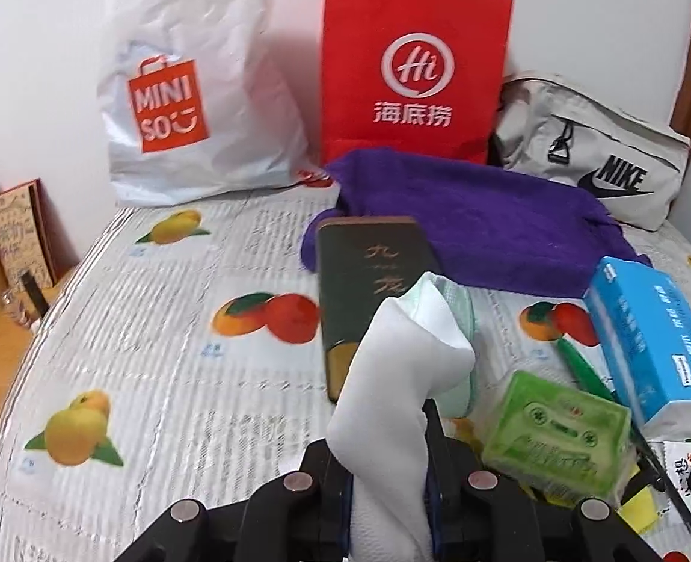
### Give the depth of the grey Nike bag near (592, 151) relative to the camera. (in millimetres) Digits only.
400

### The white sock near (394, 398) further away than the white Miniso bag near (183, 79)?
No

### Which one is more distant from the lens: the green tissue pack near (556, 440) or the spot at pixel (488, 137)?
spot at pixel (488, 137)

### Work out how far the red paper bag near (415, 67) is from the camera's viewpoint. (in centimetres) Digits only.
38.6

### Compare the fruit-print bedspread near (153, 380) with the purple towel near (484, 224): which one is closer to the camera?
fruit-print bedspread

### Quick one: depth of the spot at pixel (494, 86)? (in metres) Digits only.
0.401

